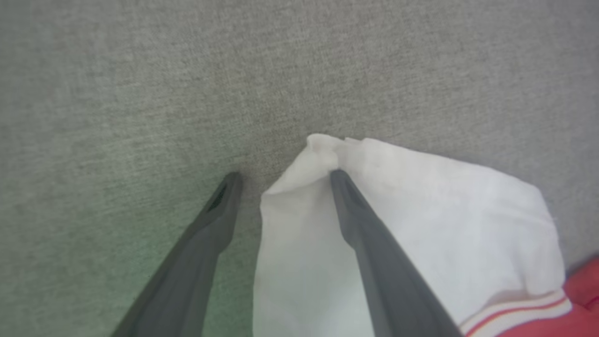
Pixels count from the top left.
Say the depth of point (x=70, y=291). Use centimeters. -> around 8.3 cm
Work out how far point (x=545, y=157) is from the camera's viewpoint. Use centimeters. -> around 11.2 cm
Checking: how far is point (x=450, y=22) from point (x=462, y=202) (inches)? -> around 3.2 in
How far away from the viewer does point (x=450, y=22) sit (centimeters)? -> around 9.9 cm
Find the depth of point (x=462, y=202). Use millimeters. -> around 100 mm
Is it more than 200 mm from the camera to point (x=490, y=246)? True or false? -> false
